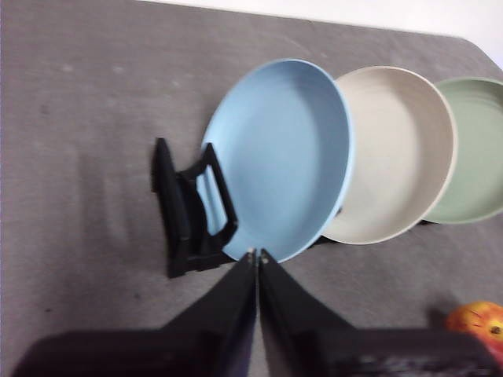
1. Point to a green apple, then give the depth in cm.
no green apple visible
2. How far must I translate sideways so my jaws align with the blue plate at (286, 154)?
right by 3.0 centimetres
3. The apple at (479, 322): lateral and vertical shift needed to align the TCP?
right by 23.1 centimetres, then down by 19.0 centimetres
